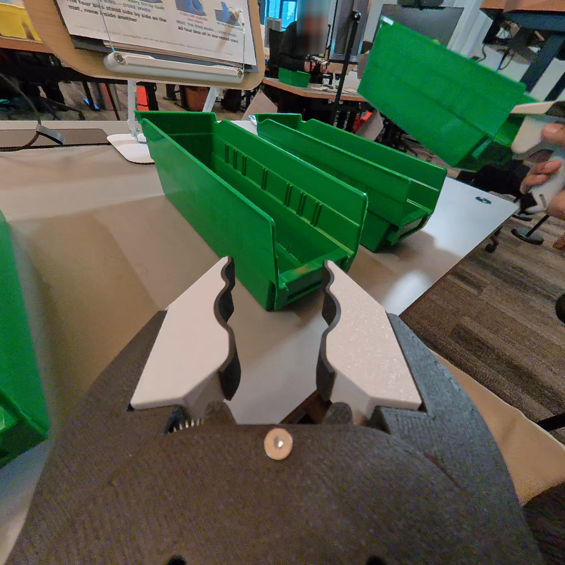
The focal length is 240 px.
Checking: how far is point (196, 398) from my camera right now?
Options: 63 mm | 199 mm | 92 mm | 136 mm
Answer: 63 mm
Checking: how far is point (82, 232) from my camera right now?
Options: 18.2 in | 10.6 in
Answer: 10.6 in
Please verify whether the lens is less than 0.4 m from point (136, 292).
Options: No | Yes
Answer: Yes
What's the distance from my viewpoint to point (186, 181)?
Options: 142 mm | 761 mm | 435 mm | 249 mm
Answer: 249 mm
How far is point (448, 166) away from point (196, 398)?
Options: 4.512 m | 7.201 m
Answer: 4.512 m
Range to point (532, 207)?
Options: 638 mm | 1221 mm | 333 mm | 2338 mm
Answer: 333 mm
